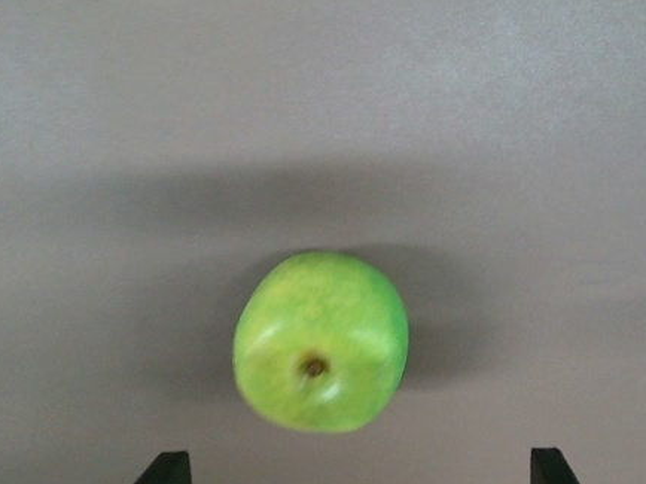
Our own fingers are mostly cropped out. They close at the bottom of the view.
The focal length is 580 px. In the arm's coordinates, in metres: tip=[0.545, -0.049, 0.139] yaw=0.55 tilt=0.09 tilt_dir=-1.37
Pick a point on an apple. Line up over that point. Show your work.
Apple: at (319, 341)
Going straight down, the gripper lands at: (378, 349)
Gap right in the picture ≈ -0.025 m
Gap up in the picture ≈ 0.005 m
Picture right, in the arm's axes = (cos(yaw), sin(yaw)) = (cos(0.55), sin(0.55)) = (0.853, 0.523)
Picture up, in the arm's axes = (-sin(yaw), cos(yaw)) = (-0.523, 0.853)
Move = gap right × picture right + gap up × picture up = -0.025 × (0.853, 0.523) + 0.005 × (-0.523, 0.853) = (-0.024, -0.009) m
Target = tip + move = (0.545, -0.049) + (-0.024, -0.009) = (0.521, -0.058) m
Distance to move = √((-0.024)² + (-0.009)²) = 0.026 m
Lined up to begin with (within 0.02 m)? 0.026 ≥ 0.02, so no
